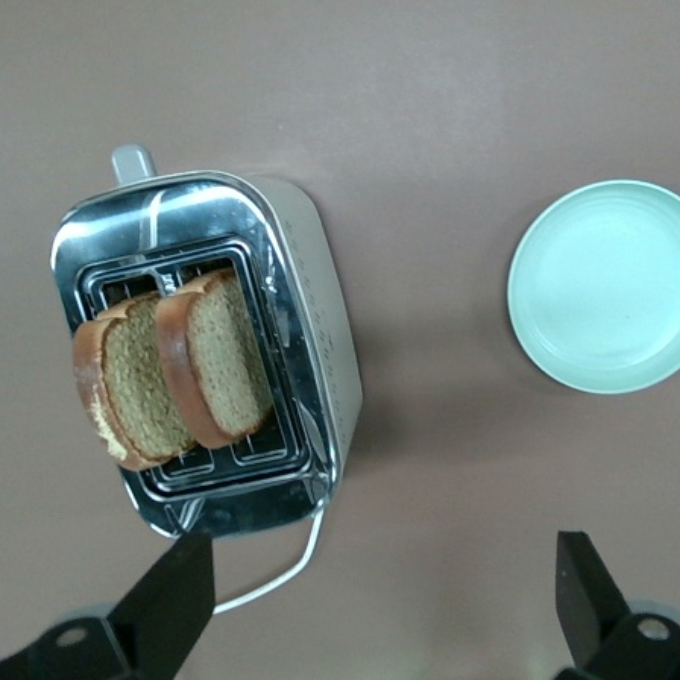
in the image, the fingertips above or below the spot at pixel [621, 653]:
above
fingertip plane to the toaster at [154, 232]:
209 millimeters
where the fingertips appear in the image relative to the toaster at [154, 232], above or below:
below
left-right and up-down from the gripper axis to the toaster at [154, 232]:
left 158 millimeters and up 100 millimeters
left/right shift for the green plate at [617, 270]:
right 191 millimeters
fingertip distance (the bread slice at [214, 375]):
229 millimeters
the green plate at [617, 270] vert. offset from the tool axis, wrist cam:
up 76 millimeters
